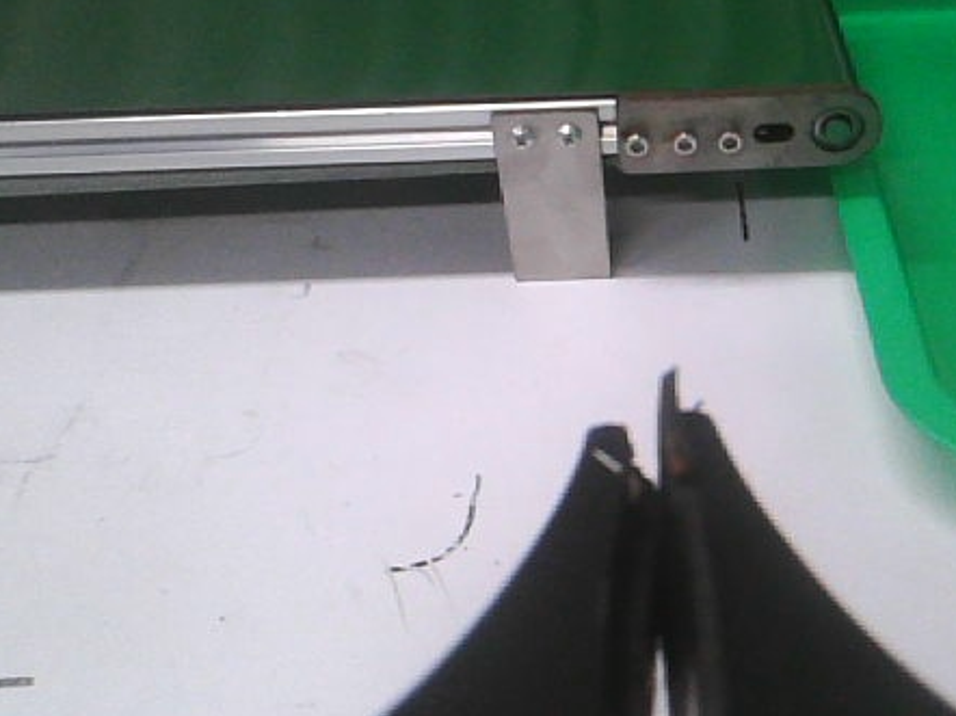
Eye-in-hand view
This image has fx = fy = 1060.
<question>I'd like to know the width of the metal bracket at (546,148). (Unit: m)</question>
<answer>That'd be about 0.031 m.</answer>
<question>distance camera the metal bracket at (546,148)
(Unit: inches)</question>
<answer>13.1 in or so.</answer>
